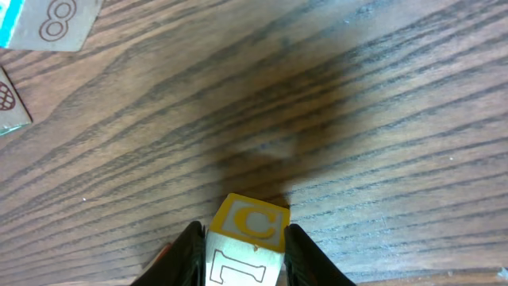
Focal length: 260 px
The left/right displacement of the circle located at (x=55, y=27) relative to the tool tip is 7 cm to the left.
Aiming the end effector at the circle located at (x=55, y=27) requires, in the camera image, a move up.
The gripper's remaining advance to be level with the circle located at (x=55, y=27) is 3 cm.
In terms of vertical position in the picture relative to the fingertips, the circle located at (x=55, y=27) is further up.
